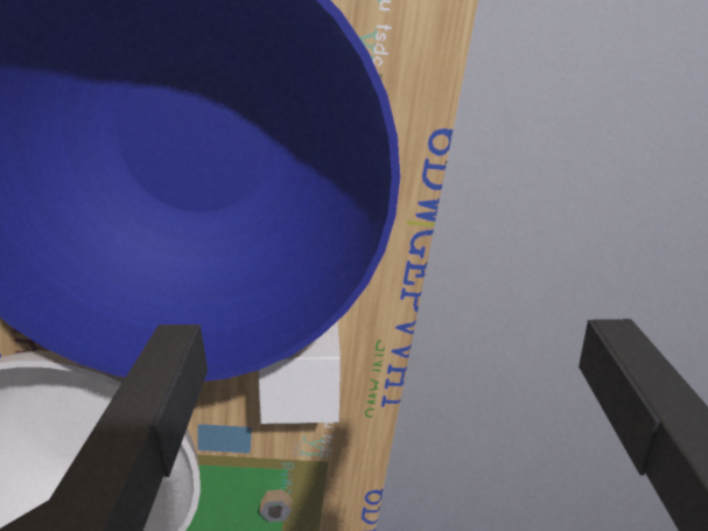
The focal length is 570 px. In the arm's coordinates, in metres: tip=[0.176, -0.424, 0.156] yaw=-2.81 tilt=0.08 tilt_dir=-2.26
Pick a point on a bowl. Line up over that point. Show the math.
Bowl: pixel (173, 161)
Where the gripper would land: (354, 182)
Gap right in the picture ≈ -0.078 m
Gap up in the picture ≈ 0.005 m
Picture right, in the arm's axes = (cos(yaw), sin(yaw)) = (cos(-2.81), sin(-2.81)) = (-0.946, -0.326)
Picture up, in the arm's axes = (-sin(yaw), cos(yaw)) = (0.326, -0.946)
Move = gap right × picture right + gap up × picture up = -0.078 × (-0.946, -0.326) + 0.005 × (0.326, -0.946) = (0.075, 0.021) m
New position = tip + move = (0.176, -0.424) + (0.075, 0.021) = (0.251, -0.403) m
Distance to move = √(0.075² + 0.021²) = 0.078 m
Lined up before the move (within 0.02 m)? 0.078 ≥ 0.02, so no
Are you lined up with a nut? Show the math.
Nut: pixel (273, 501)
Where the gripper would land: (354, 182)
Gap right in the picture ≈ -0.048 m
Gap up in the picture ≈ -0.196 m
Picture right, in the arm's axes = (cos(yaw), sin(yaw)) = (cos(-2.81), sin(-2.81)) = (-0.946, -0.326)
Picture up, in the arm's axes = (-sin(yaw), cos(yaw)) = (0.326, -0.946)
Move = gap right × picture right + gap up × picture up = -0.048 × (-0.946, -0.326) + (-0.196) × (0.326, -0.946) = (-0.018, 0.201) m
New position = tip + move = (0.176, -0.424) + (-0.018, 0.201) = (0.158, -0.223) m
Distance to move = √((-0.018)² + 0.201²) = 0.202 m
Lined up (within 0.02 m)? 0.202 ≥ 0.02, so no
